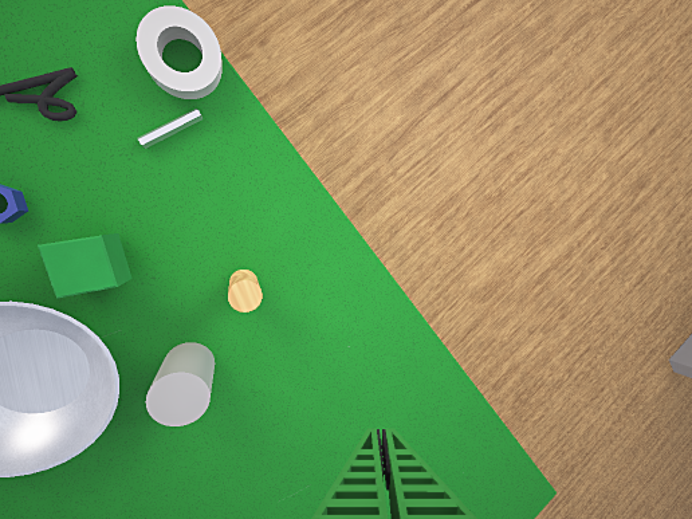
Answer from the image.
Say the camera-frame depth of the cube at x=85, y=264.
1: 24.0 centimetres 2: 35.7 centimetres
1
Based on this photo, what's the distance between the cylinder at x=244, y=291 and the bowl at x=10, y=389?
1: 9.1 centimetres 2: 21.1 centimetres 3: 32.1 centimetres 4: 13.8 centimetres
2
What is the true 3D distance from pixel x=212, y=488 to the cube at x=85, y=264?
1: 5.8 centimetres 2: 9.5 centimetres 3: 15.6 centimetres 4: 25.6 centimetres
4
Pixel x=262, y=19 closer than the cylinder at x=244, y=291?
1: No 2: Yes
1
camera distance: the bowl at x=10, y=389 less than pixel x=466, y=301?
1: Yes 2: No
1
